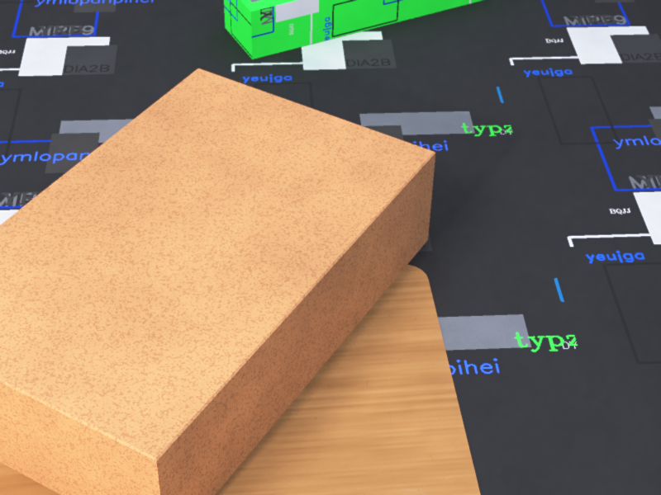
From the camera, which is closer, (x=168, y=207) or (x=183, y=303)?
(x=183, y=303)

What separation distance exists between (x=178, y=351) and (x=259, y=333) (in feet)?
0.11

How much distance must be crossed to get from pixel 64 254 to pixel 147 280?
42 millimetres

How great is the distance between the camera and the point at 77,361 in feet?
1.65

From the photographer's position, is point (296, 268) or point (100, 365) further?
point (296, 268)

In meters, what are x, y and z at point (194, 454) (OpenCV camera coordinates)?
(-0.054, 0.082, 0.492)

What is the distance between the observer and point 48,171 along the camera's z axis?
0.69 metres

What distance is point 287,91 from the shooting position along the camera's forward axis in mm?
758

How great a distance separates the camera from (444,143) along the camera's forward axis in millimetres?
720

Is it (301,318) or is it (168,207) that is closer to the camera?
(301,318)

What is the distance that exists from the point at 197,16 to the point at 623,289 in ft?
1.16

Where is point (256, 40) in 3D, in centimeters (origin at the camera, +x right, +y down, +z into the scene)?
(-4.6, -13.0, 77.7)

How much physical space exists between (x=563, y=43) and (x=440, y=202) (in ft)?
0.62

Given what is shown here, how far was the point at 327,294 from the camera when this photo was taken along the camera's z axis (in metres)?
0.56

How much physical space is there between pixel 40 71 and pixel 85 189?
21.1cm

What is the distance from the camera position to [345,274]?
1.858 feet

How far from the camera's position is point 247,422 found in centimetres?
52.7

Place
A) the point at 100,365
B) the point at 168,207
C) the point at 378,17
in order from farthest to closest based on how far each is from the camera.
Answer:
1. the point at 378,17
2. the point at 168,207
3. the point at 100,365

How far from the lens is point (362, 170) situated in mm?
602

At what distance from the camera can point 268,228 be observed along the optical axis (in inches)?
22.34

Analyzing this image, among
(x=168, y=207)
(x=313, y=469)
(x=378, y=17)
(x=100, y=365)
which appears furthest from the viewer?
(x=378, y=17)

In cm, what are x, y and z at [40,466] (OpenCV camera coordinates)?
(-12.1, 9.2, 51.8)

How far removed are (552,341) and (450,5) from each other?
0.32 m
